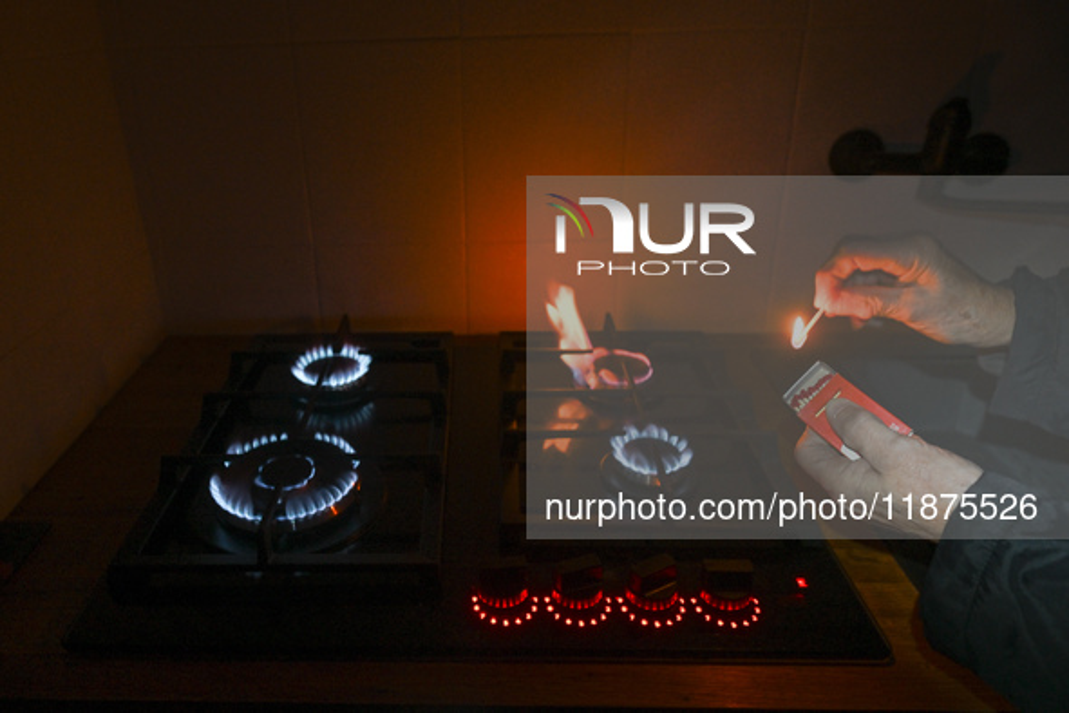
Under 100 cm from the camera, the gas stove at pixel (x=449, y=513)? Yes.
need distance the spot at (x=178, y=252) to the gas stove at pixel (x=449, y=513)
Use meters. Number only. 0.49
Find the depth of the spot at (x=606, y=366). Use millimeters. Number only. 968
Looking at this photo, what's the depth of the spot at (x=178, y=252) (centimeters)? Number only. 105
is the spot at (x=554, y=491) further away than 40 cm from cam Yes.
